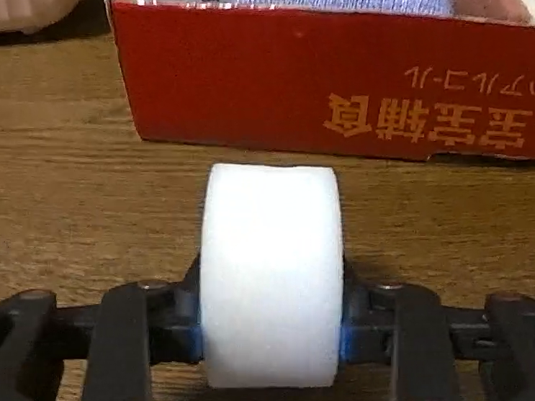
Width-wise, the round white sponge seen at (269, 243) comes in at 1 inch.
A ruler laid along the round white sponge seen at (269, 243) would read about 2 inches.
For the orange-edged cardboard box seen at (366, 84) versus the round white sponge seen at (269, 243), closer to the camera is the round white sponge.
